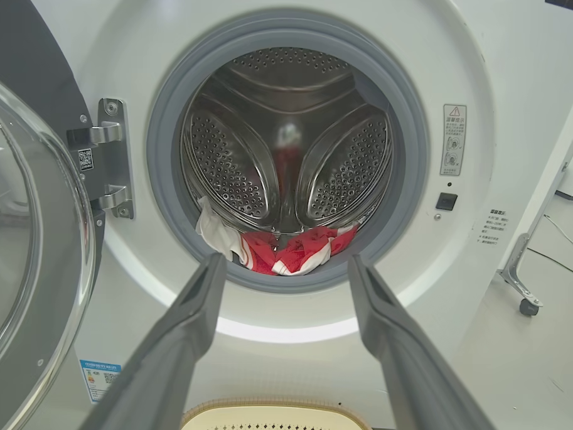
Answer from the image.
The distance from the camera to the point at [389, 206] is 362 millimetres.
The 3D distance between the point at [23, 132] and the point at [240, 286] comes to 288 millimetres.
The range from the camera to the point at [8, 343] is 225 millimetres.
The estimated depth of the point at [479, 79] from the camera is 284 millimetres.
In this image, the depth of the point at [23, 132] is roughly 173 millimetres.
